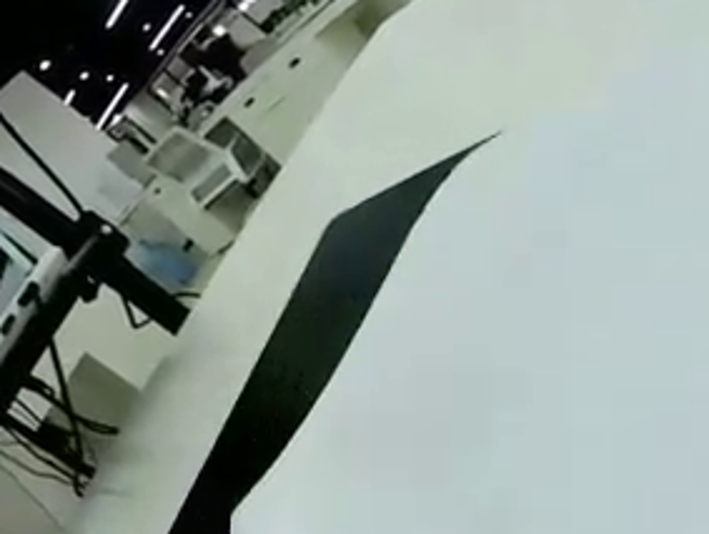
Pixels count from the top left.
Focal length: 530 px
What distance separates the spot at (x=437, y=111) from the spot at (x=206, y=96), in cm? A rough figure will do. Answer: approximately 452 centimetres
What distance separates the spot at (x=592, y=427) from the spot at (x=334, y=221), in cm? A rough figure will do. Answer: approximately 26 centimetres
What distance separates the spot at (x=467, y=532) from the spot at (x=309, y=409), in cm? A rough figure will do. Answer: approximately 11 centimetres
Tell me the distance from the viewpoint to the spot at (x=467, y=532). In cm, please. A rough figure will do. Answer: approximately 12 centimetres
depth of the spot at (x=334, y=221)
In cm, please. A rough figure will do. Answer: approximately 36 centimetres
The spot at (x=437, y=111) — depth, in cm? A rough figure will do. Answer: approximately 38 centimetres
